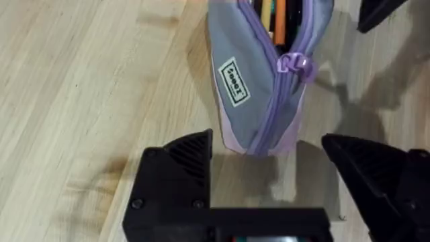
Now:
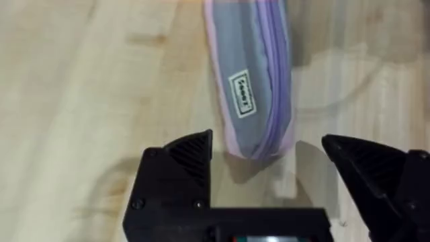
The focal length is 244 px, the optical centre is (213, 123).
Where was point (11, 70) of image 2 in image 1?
[19, 39]
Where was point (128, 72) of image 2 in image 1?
[137, 50]
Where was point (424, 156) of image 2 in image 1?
on the gripper
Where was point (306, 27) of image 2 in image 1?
hidden
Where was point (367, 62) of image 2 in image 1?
[376, 60]
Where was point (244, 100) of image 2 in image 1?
moved
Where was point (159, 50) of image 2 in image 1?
[170, 32]
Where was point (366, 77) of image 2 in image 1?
[375, 75]
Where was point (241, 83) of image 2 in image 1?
moved
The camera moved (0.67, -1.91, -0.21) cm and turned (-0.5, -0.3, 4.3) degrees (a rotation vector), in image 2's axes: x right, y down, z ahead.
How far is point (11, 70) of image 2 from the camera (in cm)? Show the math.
In image 1: (19, 39)
Lens distortion: small
Without the rotation = (19, 39) rotated by (0.5, 0.3, -4.3) degrees = (15, 52)
Parallax in y = 52 - 70 = -18 px
Pixels from centre = 52 - 123 = -71 px
Depth = (focal length * move down - pixels from centre * move ahead) / parallax = (244 * (-1.91) - (-71) * (-0.21)) / (-18) = (-466.04 - 14.91) / (-18) = -480.95 / (-18) = 26.7 cm
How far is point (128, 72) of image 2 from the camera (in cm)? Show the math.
In image 1: (137, 50)
Lens distortion: small
Without the rotation = (137, 50) rotated by (0.5, 0.3, -4.3) degrees = (133, 54)
Parallax in y = 54 - 72 = -18 px
Pixels from centre = 54 - 123 = -69 px
Depth = (focal length * move down - pixels from centre * move ahead) / parallax = (244 * (-1.91) - (-69) * (-0.21)) / (-18) = (-466.04 - 14.49) / (-18) = -480.53 / (-18) = 26.7 cm
